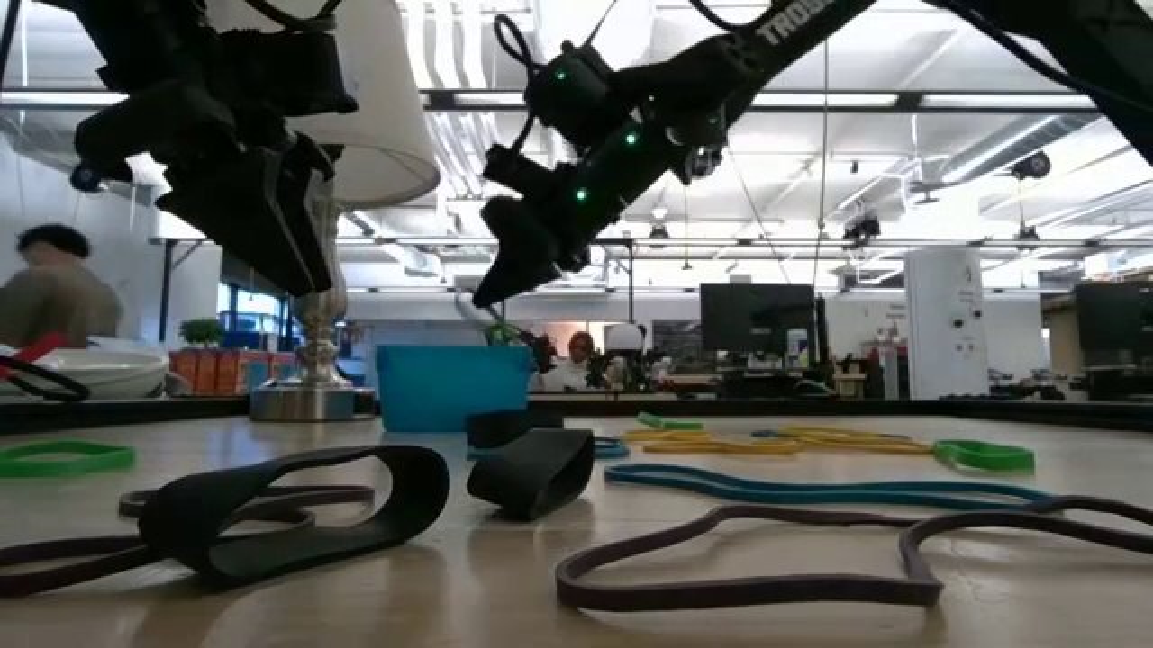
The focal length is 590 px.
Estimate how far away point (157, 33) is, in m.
0.298
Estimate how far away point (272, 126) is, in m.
0.348
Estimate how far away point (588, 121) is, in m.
0.488
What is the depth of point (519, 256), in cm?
42.2
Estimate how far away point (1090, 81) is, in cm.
41.9
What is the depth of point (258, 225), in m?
0.310
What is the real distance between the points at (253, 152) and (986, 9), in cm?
53.2
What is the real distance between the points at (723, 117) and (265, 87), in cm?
33.6
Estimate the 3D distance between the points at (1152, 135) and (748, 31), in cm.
28.2
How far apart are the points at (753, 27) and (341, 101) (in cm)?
31.4
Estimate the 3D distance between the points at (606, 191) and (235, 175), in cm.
26.5
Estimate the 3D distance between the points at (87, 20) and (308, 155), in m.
0.123
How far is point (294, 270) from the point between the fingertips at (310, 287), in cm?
2.4
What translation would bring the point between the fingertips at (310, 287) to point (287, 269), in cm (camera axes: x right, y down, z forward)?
-0.2, -0.8, -2.4
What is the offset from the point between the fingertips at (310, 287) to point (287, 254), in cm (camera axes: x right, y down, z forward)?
-0.1, -1.6, -2.7
